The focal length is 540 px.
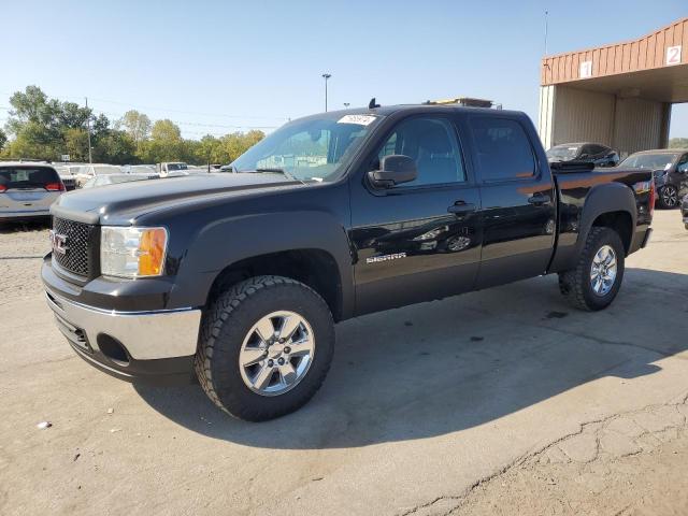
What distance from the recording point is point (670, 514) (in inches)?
94.8

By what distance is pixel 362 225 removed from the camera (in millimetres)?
3498

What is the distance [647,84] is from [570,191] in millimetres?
25835

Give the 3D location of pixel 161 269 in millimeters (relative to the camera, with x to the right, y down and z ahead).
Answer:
(-934, 58, 2793)

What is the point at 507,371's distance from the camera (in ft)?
13.1

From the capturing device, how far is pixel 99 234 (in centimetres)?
294

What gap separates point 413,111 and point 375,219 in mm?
965

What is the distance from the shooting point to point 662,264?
784cm

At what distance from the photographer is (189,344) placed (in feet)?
9.55

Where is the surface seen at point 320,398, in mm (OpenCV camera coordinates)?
(-152, 922, 3582)

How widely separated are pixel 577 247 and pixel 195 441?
3.82 metres

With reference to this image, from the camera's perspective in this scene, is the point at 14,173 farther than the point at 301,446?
Yes

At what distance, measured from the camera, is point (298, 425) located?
3232mm

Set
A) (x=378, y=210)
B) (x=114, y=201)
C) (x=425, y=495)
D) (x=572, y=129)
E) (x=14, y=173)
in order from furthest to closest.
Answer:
(x=572, y=129)
(x=14, y=173)
(x=378, y=210)
(x=114, y=201)
(x=425, y=495)

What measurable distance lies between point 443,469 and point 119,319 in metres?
1.81

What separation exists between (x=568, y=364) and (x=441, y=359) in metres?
0.94

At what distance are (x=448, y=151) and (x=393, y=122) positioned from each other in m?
0.58

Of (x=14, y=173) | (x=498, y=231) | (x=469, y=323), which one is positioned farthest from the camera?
(x=14, y=173)

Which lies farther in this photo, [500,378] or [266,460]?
[500,378]

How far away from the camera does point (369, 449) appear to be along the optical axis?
295 cm

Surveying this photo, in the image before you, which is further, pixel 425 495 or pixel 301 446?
pixel 301 446

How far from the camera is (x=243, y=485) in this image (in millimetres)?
2650

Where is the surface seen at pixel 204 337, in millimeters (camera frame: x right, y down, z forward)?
(-771, 438, 3018)
